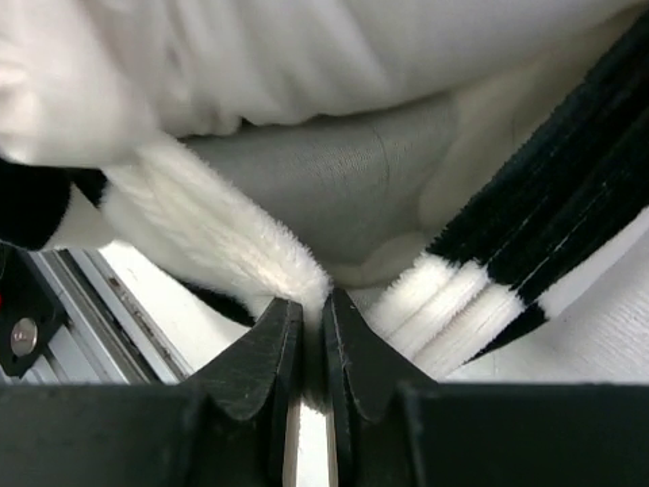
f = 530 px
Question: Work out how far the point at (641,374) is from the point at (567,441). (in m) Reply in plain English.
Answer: A straight line from the point at (641,374) to the point at (567,441) would be 0.239m long.

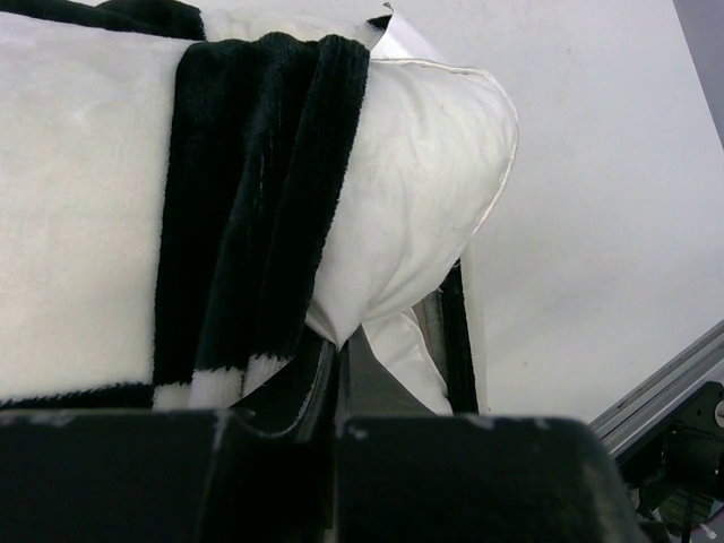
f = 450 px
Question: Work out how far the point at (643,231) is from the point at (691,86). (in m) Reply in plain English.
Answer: A straight line from the point at (643,231) to the point at (691,86) would be 0.194m long.

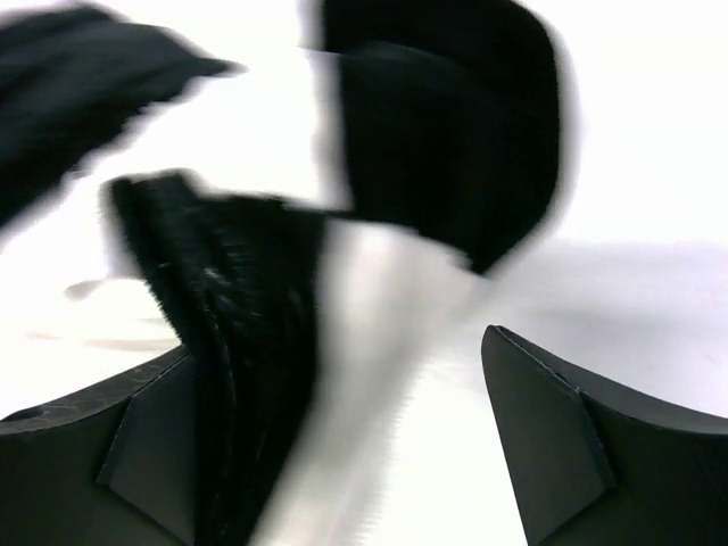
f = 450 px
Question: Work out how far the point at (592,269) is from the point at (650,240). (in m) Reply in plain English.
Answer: A straight line from the point at (592,269) to the point at (650,240) would be 0.030m long.

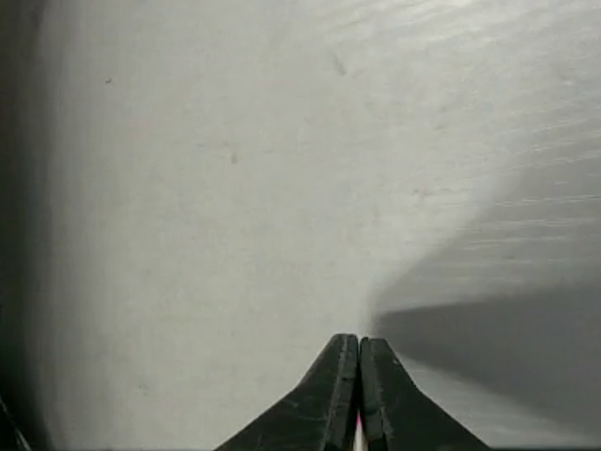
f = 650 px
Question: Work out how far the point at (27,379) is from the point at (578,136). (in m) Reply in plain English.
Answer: A straight line from the point at (27,379) to the point at (578,136) would be 0.232m long.

